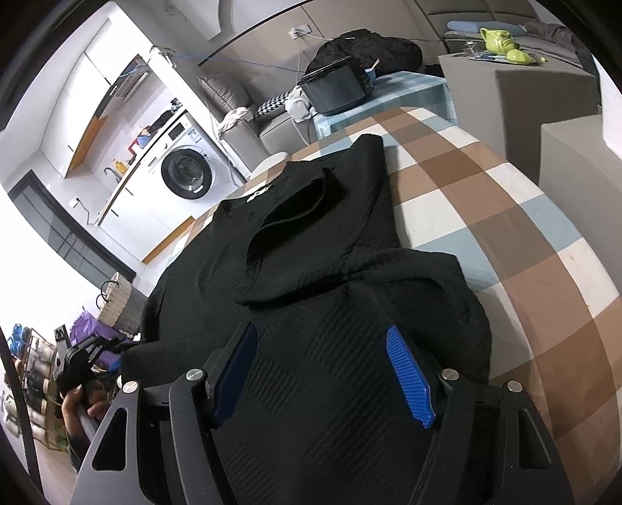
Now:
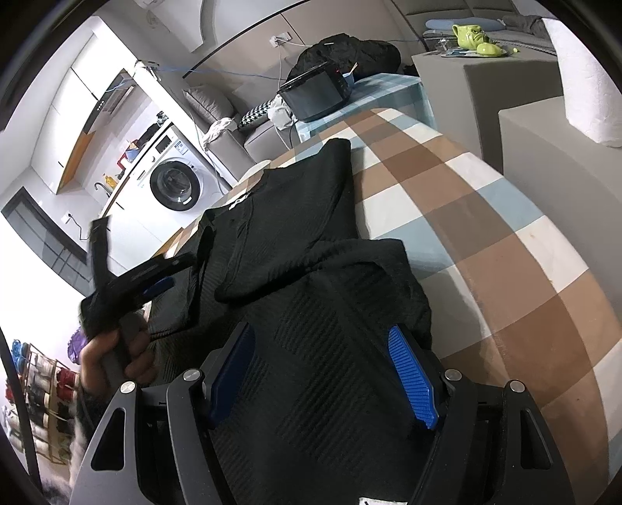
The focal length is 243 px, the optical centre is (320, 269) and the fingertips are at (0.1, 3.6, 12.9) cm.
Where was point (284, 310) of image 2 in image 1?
[318, 322]
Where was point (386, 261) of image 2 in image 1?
[443, 278]
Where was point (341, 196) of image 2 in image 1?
[379, 198]
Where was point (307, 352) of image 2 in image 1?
[345, 371]
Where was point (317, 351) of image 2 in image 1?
[356, 371]
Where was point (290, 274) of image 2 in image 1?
[324, 282]
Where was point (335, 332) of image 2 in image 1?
[377, 351]
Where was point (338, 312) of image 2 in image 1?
[382, 331]
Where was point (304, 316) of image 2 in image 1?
[342, 331]
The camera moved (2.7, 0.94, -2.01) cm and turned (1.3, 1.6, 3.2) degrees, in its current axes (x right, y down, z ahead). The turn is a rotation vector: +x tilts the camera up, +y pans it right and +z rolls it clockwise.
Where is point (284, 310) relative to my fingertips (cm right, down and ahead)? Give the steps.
Same point in image 1: (318, 322)
Lens distortion: small
Corrected for the turn = (318, 322) rotated by (-1.3, -1.6, -3.2) degrees = (314, 328)
Disparity in x = 314 - 284 = 30 px
Pixels from centre = 314 - 320 = -6 px
Depth = (focal length * move right - pixels from centre * move ahead) / disparity = (243 * 2.7 - (-6) * (-2.01)) / 30 = (656.1 - 12.06) / 30 = 644.04 / 30 = 21.5 cm
Right of the camera = (x - centre x) * depth / focal length = (284 - 320) * 21.5 / 243 = -3.2 cm
Down from the camera = (y - centre y) * depth / focal length = (310 - 269) * 21.5 / 243 = 3.6 cm
From the fingertips = (right, down, depth) - fingertips = (-3.2, 3.6, 21.5) - (0.1, 3.6, 12.9) = (-3.3, 0.0, 8.6) cm
If I closed now, would that point be between the fingertips? no
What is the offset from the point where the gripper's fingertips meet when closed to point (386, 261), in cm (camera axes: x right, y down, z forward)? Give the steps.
Same point in image 1: (443, 278)
Lens distortion: too large to triangulate
Estimated depth ≈ 15.9 cm
Right of the camera = (x - centre x) * depth / focal length = (386 - 320) * 15.9 / 243 = 4.3 cm
Down from the camera = (y - centre y) * depth / focal length = (261 - 269) * 15.9 / 243 = -0.5 cm
From the fingertips = (right, down, depth) - fingertips = (4.3, -0.5, 15.9) - (0.1, 3.6, 12.9) = (4.2, -4.1, 3.0) cm
If I closed now, would that point be between the fingertips? no
